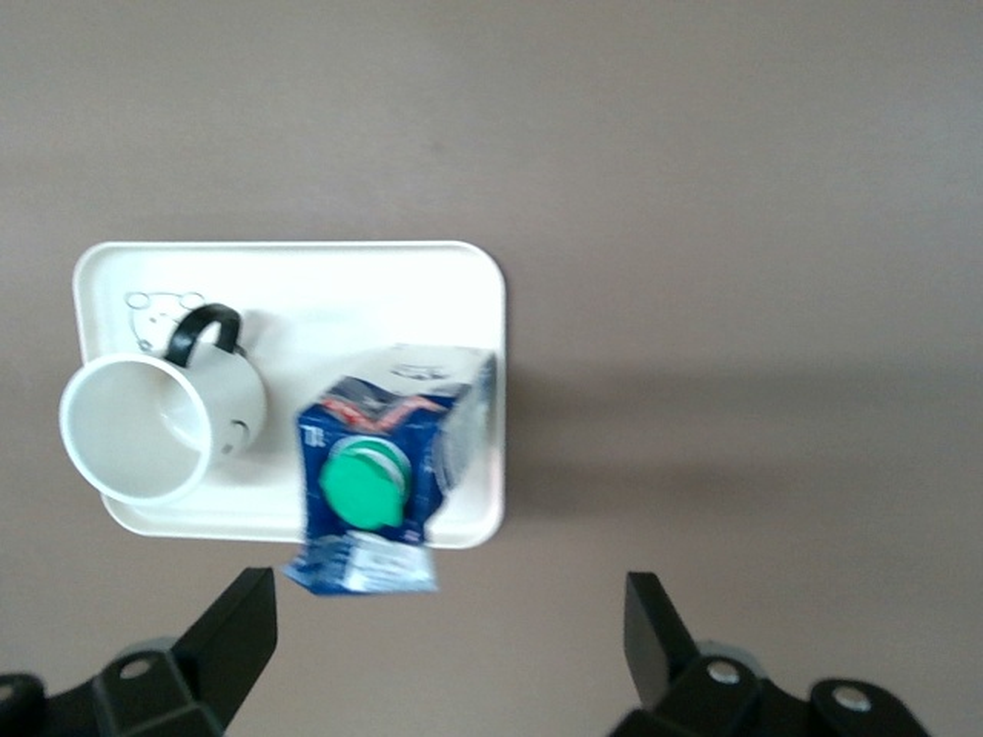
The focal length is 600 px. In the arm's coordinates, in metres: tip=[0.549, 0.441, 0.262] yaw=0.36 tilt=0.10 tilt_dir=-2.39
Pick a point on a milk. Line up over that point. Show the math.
Milk: pixel (378, 478)
Spot straight below the gripper: (510, 399)
Error right in the picture ≈ -0.039 m
Error up in the picture ≈ 0.009 m (as if seen from straight overhead; perspective puts the point's pixel below the landing spot)
Picture right, in the arm's axes = (cos(yaw), sin(yaw)) = (cos(0.36), sin(0.36)) = (0.936, 0.352)
Picture up, in the arm's axes = (-sin(yaw), cos(yaw)) = (-0.352, 0.936)
Move = error right · picture right + error up · picture up = -0.039 · (0.936, 0.352) + 0.009 · (-0.352, 0.936) = (-0.040, -0.005) m
Goal = tip + move = (0.549, 0.441) + (-0.040, -0.005) = (0.509, 0.436) m
Length of the move = √((-0.040)² + (-0.005)²) = 0.040 m
Already lined up (within 0.02 m)? 0.040 ≥ 0.02, so no
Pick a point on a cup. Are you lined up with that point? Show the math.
Cup: pixel (155, 421)
Spot straight below the gripper: (510, 399)
Error right in the picture ≈ -0.253 m
Error up in the picture ≈ -0.014 m
Picture right, in the arm's axes = (cos(yaw), sin(yaw)) = (cos(0.36), sin(0.36)) = (0.936, 0.352)
Picture up, in the arm's axes = (-sin(yaw), cos(yaw)) = (-0.352, 0.936)
Move = error right · picture right + error up · picture up = -0.253 · (0.936, 0.352) + (-0.014) · (-0.352, 0.936) = (-0.232, -0.102) m
Goal = tip + move = (0.549, 0.441) + (-0.232, -0.102) = (0.317, 0.339) m
Length of the move = √((-0.232)² + (-0.102)²) = 0.253 m
Lined up (within 0.02 m)? 0.253 ≥ 0.02, so no
